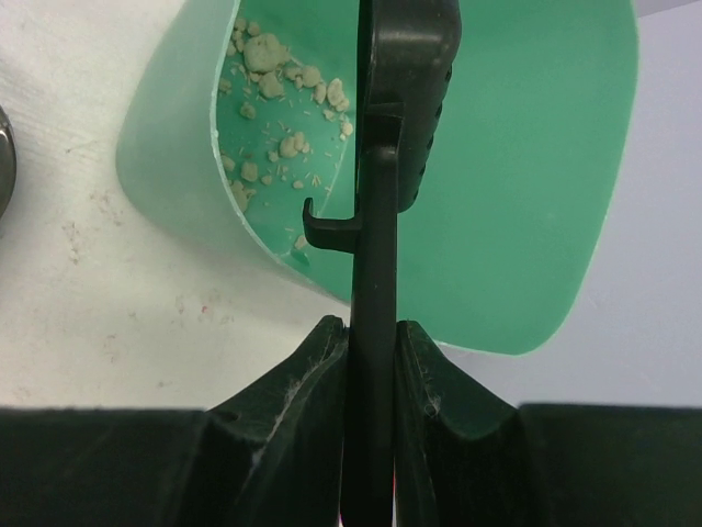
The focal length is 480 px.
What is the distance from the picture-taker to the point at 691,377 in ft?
1.21

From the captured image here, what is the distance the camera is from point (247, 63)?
1.240 ft

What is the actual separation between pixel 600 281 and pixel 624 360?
0.267ft

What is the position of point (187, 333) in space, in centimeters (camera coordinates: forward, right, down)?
(38.9, -13.1, 5.6)

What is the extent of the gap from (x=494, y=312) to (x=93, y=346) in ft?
0.93

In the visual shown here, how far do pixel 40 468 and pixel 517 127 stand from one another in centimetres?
31.8

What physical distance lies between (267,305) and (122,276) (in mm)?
119

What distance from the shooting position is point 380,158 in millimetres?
152

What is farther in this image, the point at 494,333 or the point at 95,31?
the point at 95,31

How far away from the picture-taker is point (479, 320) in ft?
0.83

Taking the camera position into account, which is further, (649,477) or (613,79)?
(613,79)

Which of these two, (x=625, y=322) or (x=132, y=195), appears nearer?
(x=132, y=195)

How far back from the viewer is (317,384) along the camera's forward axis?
8.5 centimetres

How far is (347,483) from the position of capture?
107 mm

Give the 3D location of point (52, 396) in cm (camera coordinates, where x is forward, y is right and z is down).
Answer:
(34.2, -20.8, 9.3)

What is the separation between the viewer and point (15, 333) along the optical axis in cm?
32.6

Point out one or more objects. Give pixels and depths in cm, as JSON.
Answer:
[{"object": "black scoop", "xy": [400, 110], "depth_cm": 14.5}, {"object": "mint-green bin", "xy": [531, 165], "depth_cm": 29.1}]

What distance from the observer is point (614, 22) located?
245 millimetres
